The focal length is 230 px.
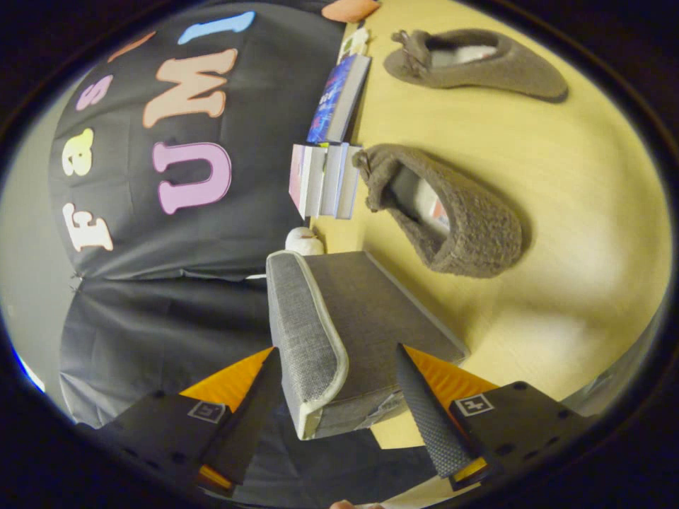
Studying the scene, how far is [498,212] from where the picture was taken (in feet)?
0.427

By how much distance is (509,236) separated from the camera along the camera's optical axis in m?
0.129

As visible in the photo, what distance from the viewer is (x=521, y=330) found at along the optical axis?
0.466 ft

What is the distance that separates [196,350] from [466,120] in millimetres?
902

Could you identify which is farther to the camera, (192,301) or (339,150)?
(192,301)

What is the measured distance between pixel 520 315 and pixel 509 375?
2.64 inches

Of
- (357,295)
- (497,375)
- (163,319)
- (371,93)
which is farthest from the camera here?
(163,319)

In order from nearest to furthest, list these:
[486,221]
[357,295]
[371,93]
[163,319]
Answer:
[486,221] < [357,295] < [371,93] < [163,319]

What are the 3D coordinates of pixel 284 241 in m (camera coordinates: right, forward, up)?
(-0.235, 0.977, 0.066)

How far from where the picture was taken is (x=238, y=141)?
67.1 centimetres

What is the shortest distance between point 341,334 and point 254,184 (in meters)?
0.773

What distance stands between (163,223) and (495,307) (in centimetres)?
106.6

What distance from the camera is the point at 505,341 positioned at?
0.512 ft

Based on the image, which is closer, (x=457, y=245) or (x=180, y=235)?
(x=457, y=245)

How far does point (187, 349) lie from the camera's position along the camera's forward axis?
585 mm

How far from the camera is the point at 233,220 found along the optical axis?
0.854 meters

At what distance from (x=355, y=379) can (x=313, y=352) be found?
4.3 centimetres

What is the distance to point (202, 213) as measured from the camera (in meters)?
0.793

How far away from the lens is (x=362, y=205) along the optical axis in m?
0.424

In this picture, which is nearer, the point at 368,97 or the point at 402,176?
the point at 402,176

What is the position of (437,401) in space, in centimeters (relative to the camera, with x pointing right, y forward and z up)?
(4.1, 7.1, -6.9)

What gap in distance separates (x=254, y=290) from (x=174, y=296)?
1.176 feet

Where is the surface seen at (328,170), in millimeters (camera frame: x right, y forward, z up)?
(-21, 416, 183)
